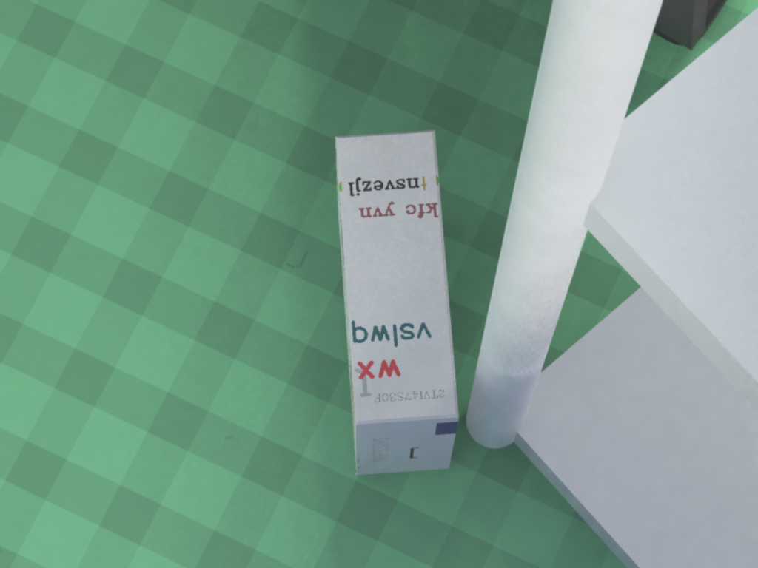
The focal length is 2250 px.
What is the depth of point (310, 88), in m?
0.716
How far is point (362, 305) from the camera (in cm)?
61.9
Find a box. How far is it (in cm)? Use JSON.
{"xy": [396, 302], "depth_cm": 61.9}
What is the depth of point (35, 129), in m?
0.712
